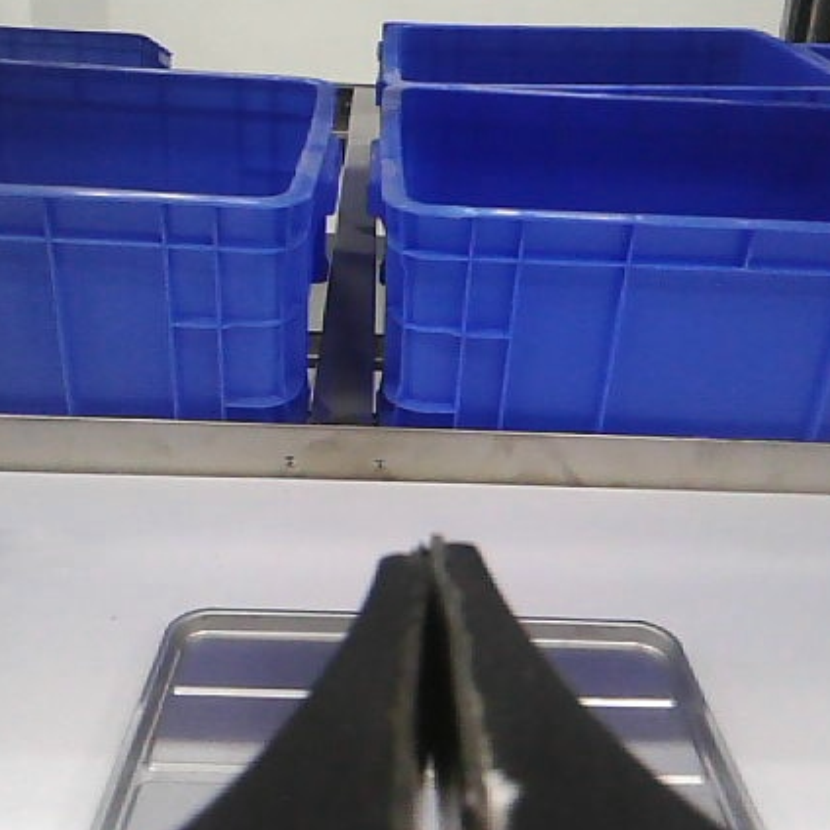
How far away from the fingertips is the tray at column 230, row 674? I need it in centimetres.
33.7
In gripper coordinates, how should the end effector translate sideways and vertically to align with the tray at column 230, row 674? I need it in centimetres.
8.5 left, 20.8 down
